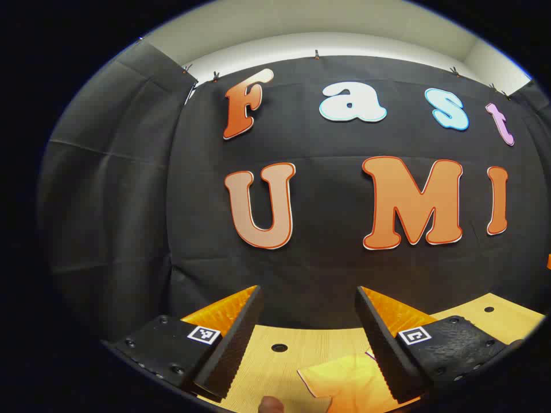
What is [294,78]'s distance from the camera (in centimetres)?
58.8

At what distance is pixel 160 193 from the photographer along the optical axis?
25.14 inches

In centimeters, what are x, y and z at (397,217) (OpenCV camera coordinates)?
(35.3, 3.4, 44.9)

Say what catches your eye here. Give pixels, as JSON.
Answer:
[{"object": "pale wooden table", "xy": [287, 367]}, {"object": "shirt", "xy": [344, 381]}, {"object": "white wall", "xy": [334, 45]}]

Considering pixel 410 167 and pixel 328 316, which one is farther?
pixel 328 316

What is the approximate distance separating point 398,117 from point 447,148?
211 millimetres

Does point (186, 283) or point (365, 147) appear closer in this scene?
point (365, 147)

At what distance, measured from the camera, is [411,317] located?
6.7 cm

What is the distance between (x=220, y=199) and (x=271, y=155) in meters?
0.259

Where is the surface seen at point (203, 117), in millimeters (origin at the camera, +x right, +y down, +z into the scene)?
(-347, -450, 696)

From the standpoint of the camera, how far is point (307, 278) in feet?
1.844

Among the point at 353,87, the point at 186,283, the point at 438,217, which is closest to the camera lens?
the point at 438,217

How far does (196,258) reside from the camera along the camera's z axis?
25.10 inches

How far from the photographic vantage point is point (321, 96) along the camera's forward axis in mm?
550

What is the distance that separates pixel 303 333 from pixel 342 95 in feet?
3.359

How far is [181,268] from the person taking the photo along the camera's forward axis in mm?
637

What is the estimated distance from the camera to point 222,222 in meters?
0.653

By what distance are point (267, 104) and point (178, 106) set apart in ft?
1.599
